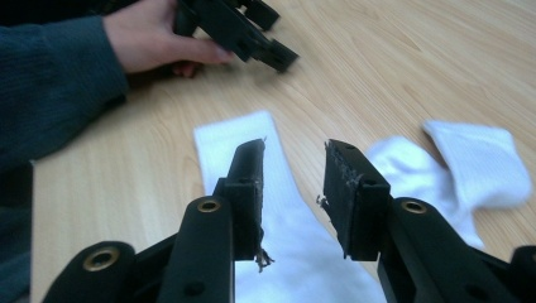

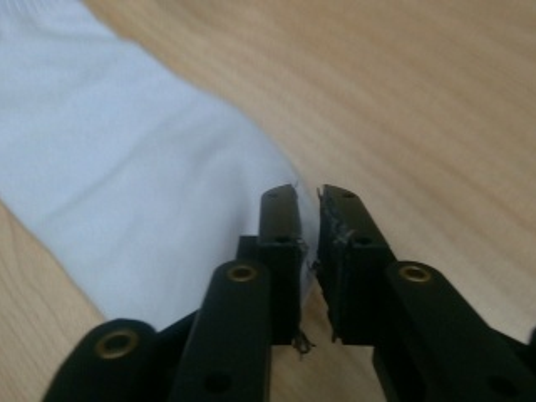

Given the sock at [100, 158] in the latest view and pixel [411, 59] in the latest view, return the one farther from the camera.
pixel [411, 59] in the latest view
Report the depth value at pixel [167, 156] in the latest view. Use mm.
138 mm
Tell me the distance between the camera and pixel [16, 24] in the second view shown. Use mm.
156 mm
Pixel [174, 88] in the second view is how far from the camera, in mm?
151 mm
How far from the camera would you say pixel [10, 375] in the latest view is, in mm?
111 mm
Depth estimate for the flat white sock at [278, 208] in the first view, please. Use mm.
205 mm
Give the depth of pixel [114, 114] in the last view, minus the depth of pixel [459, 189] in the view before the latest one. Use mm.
-34 mm
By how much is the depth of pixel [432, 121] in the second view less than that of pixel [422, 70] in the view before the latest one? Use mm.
140 mm
